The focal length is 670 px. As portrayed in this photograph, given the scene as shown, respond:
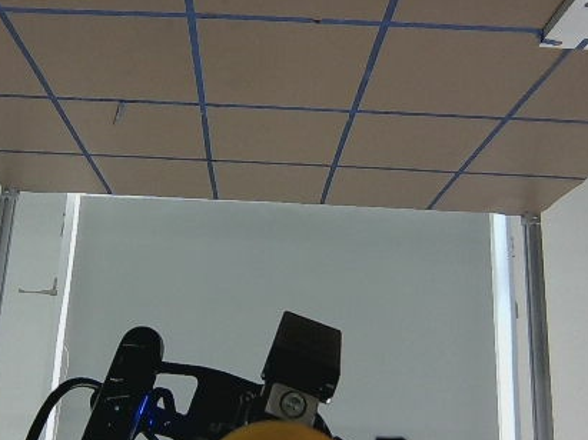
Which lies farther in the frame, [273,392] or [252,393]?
[252,393]

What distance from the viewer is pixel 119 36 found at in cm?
86.2

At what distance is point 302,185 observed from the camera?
54.81 inches

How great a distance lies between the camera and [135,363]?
34.4cm

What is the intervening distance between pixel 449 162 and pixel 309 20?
1.719 feet

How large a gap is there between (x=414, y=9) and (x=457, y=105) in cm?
26.5

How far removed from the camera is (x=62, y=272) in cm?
250.3

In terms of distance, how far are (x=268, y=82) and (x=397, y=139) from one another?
11.33 inches

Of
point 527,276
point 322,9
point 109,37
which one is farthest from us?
point 527,276

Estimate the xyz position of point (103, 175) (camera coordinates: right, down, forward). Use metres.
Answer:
(-0.395, -0.094, 1.359)

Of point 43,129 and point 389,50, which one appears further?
point 43,129

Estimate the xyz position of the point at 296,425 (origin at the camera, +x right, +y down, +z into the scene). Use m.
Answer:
(0.001, 0.049, 0.157)

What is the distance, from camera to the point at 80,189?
1.45m

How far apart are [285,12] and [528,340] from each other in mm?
1052

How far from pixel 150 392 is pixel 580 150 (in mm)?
1046

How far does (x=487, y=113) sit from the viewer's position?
1.07 meters

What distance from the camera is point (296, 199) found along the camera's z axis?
148.3cm

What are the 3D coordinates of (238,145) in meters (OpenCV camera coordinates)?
(-0.101, -0.135, 1.200)

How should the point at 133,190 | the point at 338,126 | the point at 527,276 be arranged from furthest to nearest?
1. the point at 527,276
2. the point at 133,190
3. the point at 338,126

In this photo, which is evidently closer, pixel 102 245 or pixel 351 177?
pixel 351 177

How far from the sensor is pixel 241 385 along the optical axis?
0.32 metres

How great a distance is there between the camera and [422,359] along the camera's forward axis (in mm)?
2479

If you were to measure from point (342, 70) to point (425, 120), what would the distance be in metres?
0.21
